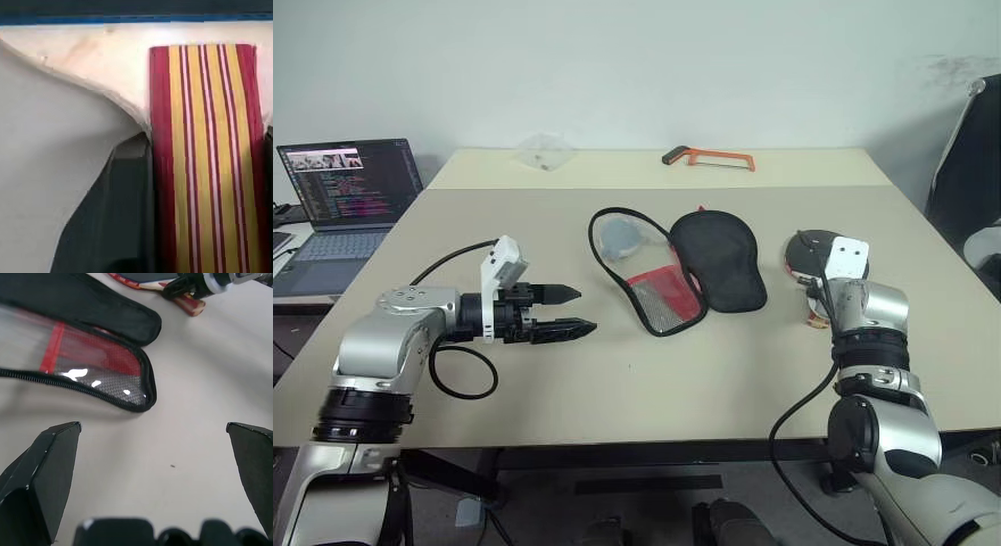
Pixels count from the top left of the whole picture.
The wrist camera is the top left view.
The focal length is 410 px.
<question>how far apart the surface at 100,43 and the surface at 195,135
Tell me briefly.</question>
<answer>Between the surface at 100,43 and the surface at 195,135, the distance is 3.2 cm.</answer>
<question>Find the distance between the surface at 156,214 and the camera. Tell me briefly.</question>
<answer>From where the picture was taken, the surface at 156,214 is about 7.9 cm away.</answer>
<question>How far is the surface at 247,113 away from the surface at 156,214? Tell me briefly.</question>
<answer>Measured point to point, the surface at 247,113 and the surface at 156,214 are 2.8 cm apart.</answer>
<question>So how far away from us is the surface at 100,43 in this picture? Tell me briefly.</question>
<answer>Seen from the camera, the surface at 100,43 lies at a depth of 9.6 cm.</answer>
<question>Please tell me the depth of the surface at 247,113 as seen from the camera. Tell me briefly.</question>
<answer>Relative to the camera, the surface at 247,113 sits at a depth of 8.5 cm.</answer>
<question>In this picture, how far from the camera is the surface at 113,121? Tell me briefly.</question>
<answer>The surface at 113,121 lies at roughly 11.2 cm from the camera.</answer>
